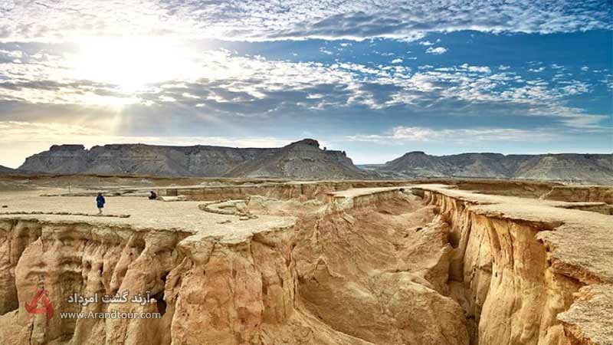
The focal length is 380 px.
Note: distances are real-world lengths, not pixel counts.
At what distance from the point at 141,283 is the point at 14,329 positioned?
5183 mm

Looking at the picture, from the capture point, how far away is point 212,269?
934 centimetres

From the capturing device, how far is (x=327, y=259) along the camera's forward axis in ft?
62.8

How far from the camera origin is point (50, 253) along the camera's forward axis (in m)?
12.1

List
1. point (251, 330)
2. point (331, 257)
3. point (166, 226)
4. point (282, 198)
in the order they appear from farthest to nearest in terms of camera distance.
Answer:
1. point (282, 198)
2. point (331, 257)
3. point (166, 226)
4. point (251, 330)

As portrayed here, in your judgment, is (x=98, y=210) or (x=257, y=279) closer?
(x=257, y=279)

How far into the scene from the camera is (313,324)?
11.7 m

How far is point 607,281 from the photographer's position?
22.4ft

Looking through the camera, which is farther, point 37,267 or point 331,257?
point 331,257

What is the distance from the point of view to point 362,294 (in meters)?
16.2

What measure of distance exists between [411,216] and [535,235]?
73.4 feet

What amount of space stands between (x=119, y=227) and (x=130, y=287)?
89.0 inches

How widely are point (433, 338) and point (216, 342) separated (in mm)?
9142

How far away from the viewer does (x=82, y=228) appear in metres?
12.3

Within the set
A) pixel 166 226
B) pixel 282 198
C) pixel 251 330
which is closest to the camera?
pixel 251 330

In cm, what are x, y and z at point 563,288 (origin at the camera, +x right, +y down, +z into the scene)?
(534, 241, 797)

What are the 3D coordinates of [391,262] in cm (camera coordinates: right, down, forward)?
(471, 501, 2134)

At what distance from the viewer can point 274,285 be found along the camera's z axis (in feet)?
34.0

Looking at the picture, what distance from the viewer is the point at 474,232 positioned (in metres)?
18.6

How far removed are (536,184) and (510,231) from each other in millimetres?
56714

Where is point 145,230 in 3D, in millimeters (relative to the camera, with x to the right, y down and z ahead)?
(-4690, 1682, 11156)

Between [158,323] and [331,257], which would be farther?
[331,257]

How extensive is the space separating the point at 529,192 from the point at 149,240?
198 feet
